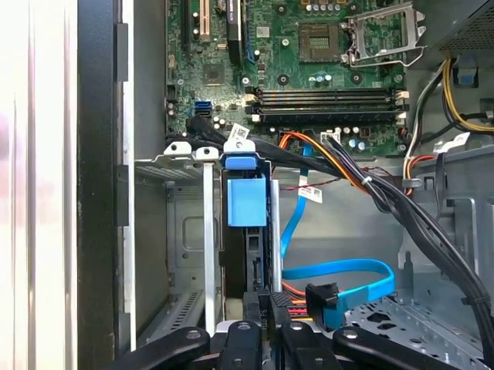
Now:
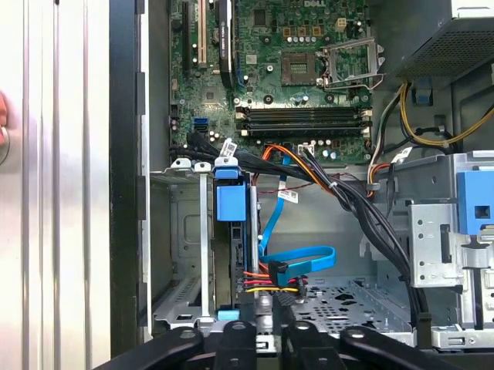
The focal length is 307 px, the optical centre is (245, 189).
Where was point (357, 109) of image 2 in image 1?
[391, 90]
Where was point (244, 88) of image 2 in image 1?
[254, 65]
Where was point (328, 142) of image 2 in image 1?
[356, 129]
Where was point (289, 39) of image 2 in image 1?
[309, 8]
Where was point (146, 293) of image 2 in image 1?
[129, 325]
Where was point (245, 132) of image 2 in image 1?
[257, 118]
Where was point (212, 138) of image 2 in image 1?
[217, 125]
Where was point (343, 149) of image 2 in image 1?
[372, 138]
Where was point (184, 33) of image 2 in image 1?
[183, 1]
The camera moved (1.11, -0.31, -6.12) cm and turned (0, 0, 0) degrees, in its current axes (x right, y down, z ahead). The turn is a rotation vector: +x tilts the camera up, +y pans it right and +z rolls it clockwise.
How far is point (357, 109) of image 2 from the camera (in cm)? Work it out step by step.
Same point in image 1: (391, 90)
Lens distortion: small
With the camera's turn undone = (391, 90) rotated by (0, 0, 0) degrees = (391, 90)
Parallax in x = 391 - 357 = 34 px
Pixels from centre = 391 - 245 = 146 px
Depth = (focal length * move right - pixels from centre * move ahead) / parallax = (307 * 1.11 - 146 * (-6.12)) / 34 = (340.77 - (-893.52)) / 34 = 1234.29 / 34 = 36.3 cm
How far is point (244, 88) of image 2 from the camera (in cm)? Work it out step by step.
Same point in image 1: (254, 65)
Lens distortion: small
With the camera's turn undone = (254, 65) rotated by (0, 0, 0) degrees = (254, 65)
Parallax in y = 65 - 88 = -23 px
Pixels from centre = 65 - 189 = -124 px
Depth = (focal length * move down - pixels from centre * move ahead) / parallax = (307 * (-0.31) - (-124) * (-6.12)) / (-23) = (-95.17 - 758.88) / (-23) = -854.05 / (-23) = 37.1 cm
